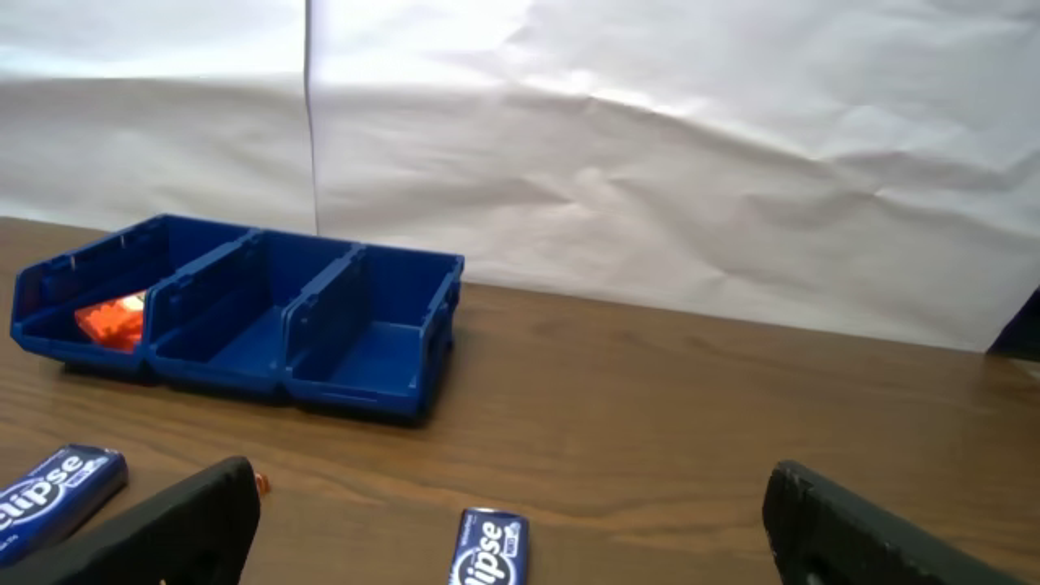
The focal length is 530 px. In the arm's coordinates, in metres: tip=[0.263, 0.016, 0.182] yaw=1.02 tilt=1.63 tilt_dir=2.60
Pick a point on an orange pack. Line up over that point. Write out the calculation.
Orange pack: pixel (109, 319)
Spot straight below the gripper: below the picture
Error right in the picture ≈ -0.302 m
Error up in the picture ≈ 0.276 m
Picture right, in the arm's axes = (cos(yaw), sin(yaw)) = (cos(1.02), sin(1.02)) = (0.523, 0.852)
Picture up, in the arm's axes = (-sin(yaw), cos(yaw)) = (-0.852, 0.523)
Move = error right · picture right + error up · picture up = -0.302 · (0.523, 0.852) + 0.276 · (-0.852, 0.523) = (-0.393, -0.113) m
Goal = tip + move = (0.263, 0.016) + (-0.393, -0.113) = (-0.130, -0.097) m
Length of the move = √((-0.393)² + (-0.113)²) = 0.409 m
Lined up already (within 0.02 m)? 0.409 ≥ 0.02, so no
